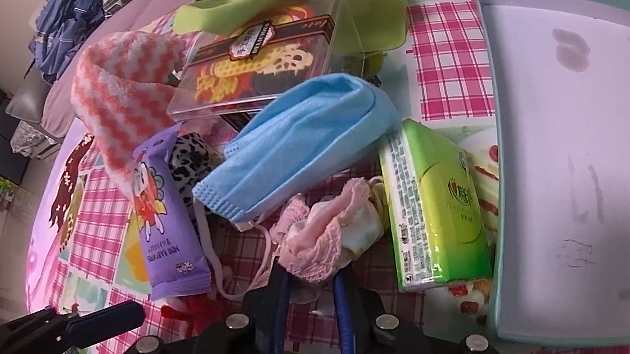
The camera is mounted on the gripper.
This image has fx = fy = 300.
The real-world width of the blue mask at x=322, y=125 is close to 38 millimetres.
